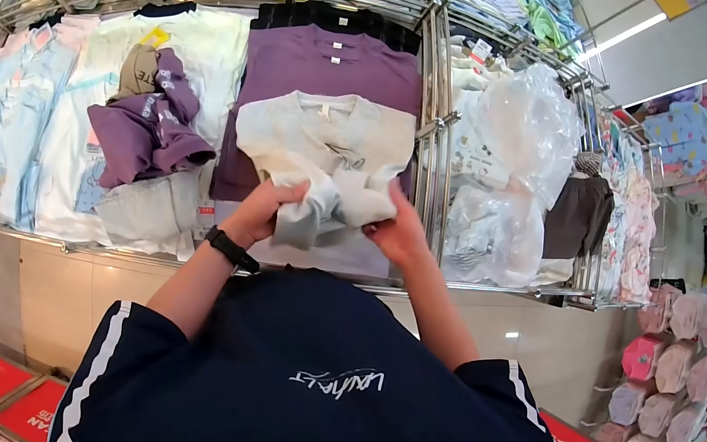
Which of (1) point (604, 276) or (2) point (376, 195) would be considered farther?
(1) point (604, 276)

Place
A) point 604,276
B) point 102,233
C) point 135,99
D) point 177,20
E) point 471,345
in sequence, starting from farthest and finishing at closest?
point 604,276
point 177,20
point 102,233
point 135,99
point 471,345

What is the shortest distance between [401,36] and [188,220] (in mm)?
728

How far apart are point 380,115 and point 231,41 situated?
0.430 metres

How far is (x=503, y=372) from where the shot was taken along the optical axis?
38.4 centimetres

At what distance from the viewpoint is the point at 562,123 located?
28.03 inches

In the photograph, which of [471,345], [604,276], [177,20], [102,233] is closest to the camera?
[471,345]

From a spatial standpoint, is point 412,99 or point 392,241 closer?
point 392,241

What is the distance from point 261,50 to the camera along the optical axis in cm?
69.2

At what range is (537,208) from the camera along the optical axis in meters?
0.727

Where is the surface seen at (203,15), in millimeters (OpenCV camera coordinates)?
(-387, -571, 664)

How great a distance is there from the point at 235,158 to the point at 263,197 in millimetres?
318

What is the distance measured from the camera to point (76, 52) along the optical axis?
563 mm

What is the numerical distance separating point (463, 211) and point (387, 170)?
20.7 centimetres

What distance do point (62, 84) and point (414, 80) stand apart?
0.991 m

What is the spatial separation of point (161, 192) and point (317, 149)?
13.73 inches

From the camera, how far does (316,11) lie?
73.7 cm

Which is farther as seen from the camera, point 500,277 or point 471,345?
point 500,277

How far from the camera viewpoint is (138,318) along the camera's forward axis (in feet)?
1.004

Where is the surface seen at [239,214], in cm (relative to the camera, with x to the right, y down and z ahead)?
(-15.0, -0.9, 40.4)

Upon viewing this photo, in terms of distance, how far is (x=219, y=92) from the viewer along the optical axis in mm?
662

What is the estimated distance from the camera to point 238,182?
675 millimetres

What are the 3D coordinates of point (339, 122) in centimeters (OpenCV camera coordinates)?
(-3.0, -23.0, 72.0)
